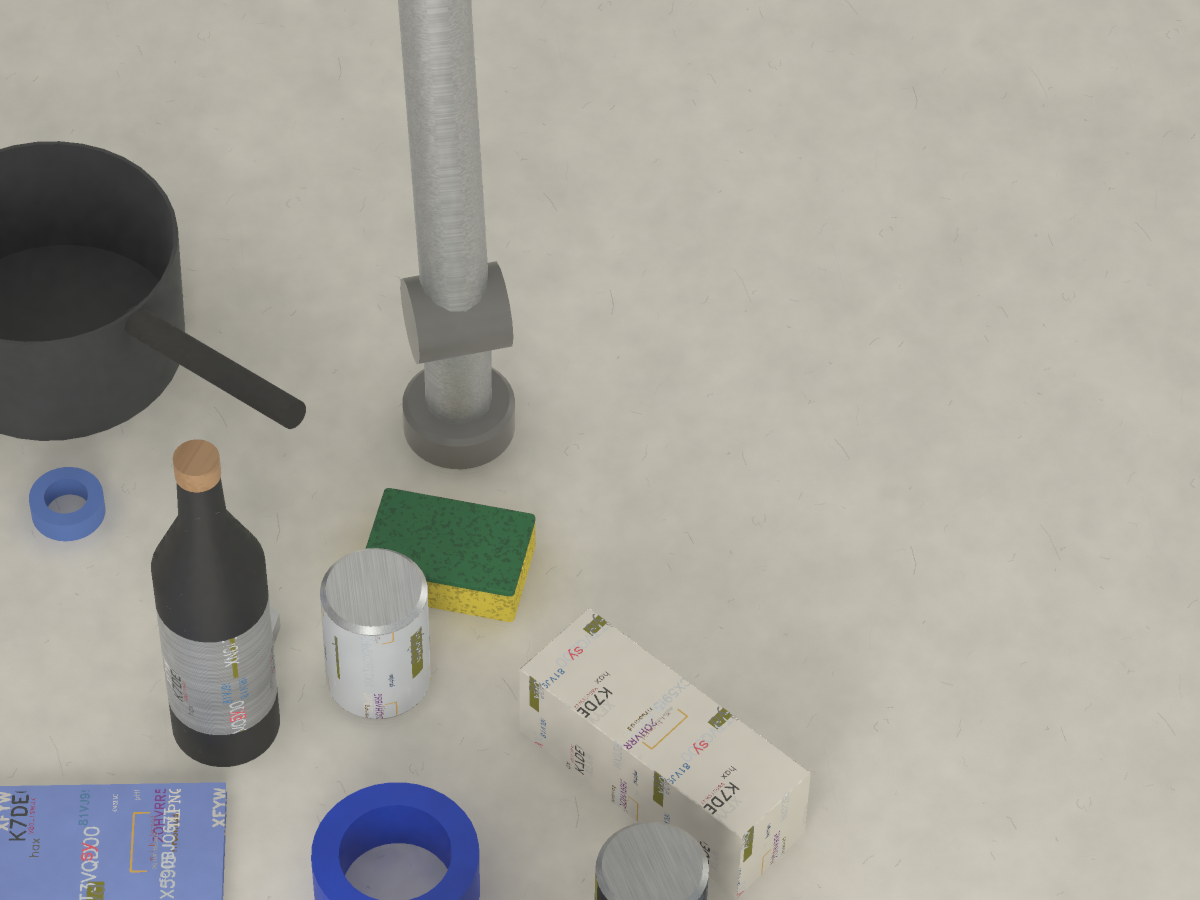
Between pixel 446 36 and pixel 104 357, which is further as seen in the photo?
pixel 104 357

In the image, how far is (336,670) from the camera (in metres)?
2.623

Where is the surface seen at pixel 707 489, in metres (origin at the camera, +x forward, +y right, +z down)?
(2.785, 0.079, 0.029)

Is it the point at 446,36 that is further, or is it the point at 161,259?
the point at 161,259

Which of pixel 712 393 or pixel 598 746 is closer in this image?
pixel 598 746

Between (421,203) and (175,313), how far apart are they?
27.1cm

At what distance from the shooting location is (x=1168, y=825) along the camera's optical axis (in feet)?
8.558

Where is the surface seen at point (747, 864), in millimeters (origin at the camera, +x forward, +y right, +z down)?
(2545, 100, 280)

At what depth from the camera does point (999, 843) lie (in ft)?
8.522

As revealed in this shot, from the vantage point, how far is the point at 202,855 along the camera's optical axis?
2568 mm

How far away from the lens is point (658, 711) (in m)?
2.569

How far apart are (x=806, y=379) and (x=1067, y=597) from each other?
272 millimetres

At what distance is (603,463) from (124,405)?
1.177ft

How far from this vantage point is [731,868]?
254.5cm

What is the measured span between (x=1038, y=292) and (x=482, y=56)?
49.9 centimetres

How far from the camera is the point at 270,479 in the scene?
2.785 meters

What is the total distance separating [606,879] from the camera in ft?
8.026
